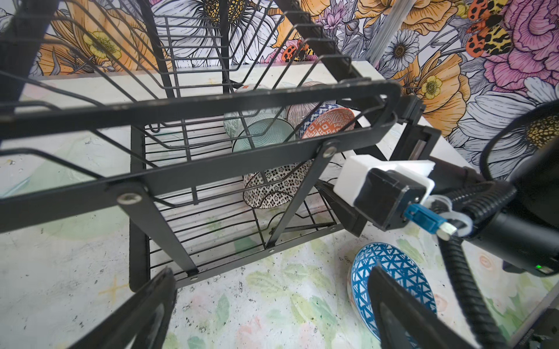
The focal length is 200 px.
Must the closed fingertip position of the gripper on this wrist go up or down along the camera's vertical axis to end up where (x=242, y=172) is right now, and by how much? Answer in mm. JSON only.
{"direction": "up", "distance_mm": 49}

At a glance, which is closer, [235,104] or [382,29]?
[235,104]

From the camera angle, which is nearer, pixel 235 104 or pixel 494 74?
pixel 235 104

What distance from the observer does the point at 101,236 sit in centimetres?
27.8

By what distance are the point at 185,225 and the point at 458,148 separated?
766 mm

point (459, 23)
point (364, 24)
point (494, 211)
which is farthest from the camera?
point (364, 24)

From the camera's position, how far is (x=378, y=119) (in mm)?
111

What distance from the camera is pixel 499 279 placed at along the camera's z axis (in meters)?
0.355

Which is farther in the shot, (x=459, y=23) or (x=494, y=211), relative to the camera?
(x=459, y=23)

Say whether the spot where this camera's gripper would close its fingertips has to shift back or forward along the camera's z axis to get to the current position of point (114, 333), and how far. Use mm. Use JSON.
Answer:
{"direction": "back", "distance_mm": 35}

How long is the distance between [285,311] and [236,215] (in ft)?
0.484

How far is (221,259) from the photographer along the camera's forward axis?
29.1cm

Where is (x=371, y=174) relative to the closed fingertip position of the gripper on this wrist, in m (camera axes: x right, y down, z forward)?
(0.065, -0.047, 0.034)

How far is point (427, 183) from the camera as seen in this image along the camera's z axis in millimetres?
136

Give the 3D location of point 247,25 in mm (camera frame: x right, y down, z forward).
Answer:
(-59, -320, 471)

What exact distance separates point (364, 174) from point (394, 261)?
0.244 metres

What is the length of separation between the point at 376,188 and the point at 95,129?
0.142 metres

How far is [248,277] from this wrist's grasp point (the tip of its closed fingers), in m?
0.217

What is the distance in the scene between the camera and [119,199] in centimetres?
8.1

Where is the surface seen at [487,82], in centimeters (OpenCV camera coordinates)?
(55.7, -20.8, 50.7)

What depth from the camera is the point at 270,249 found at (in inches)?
10.52

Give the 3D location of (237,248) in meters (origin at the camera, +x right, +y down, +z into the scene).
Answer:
(-0.055, 0.116, 0.303)

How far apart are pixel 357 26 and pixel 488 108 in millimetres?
432

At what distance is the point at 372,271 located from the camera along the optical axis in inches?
3.75

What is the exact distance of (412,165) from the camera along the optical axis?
16.1cm

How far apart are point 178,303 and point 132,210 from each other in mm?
231

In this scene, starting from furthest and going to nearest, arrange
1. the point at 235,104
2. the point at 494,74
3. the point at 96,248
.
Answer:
1. the point at 494,74
2. the point at 96,248
3. the point at 235,104
